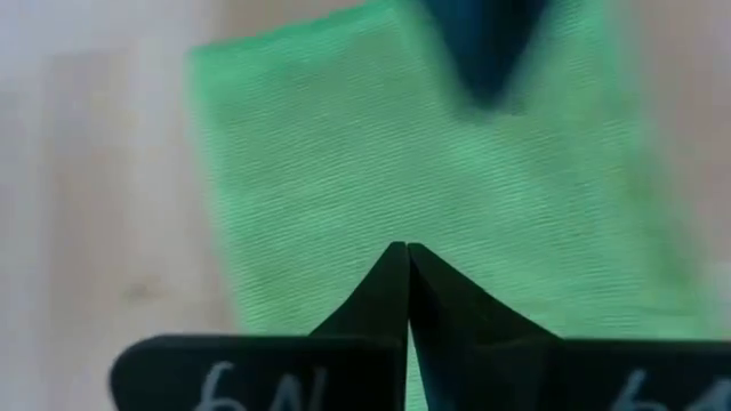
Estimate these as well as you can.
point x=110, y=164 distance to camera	183 mm
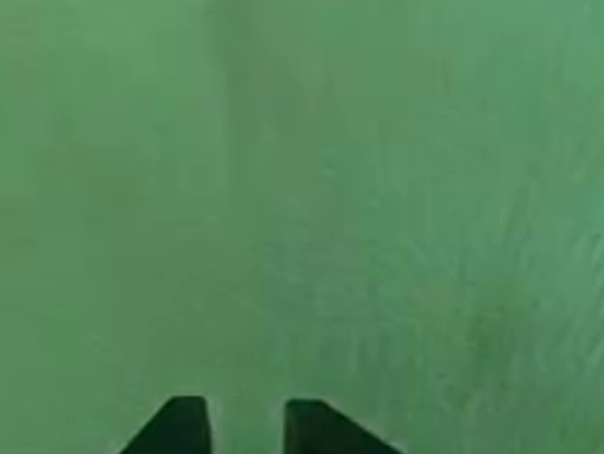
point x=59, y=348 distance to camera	125 mm
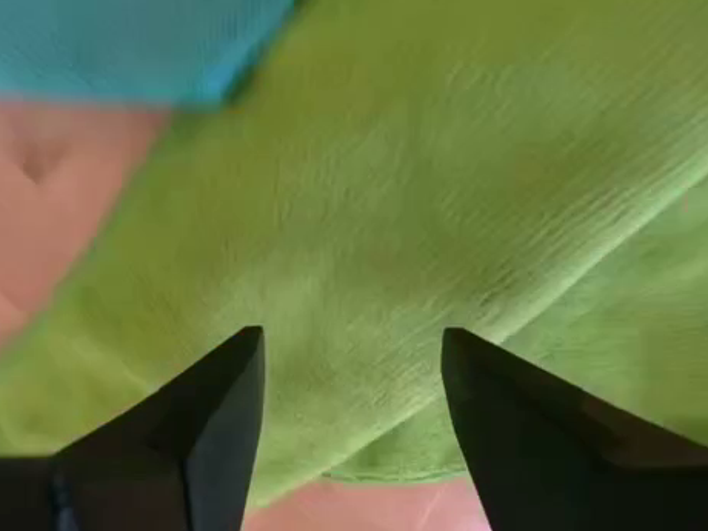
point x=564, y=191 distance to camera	114 mm
